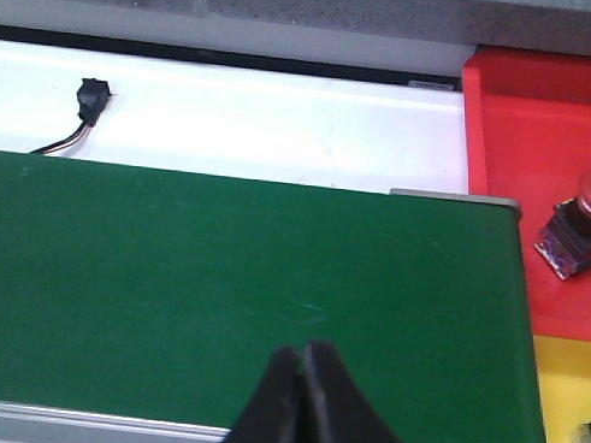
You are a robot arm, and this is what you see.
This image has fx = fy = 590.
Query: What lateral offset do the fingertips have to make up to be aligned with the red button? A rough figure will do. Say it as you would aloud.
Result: Right by seventeen centimetres
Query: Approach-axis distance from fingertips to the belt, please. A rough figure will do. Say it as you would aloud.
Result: Eighteen centimetres
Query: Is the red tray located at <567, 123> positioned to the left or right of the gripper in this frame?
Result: Right
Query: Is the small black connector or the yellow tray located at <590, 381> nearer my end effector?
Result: The yellow tray
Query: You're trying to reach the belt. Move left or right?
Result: Left
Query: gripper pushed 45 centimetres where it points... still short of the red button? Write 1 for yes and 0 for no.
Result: 0
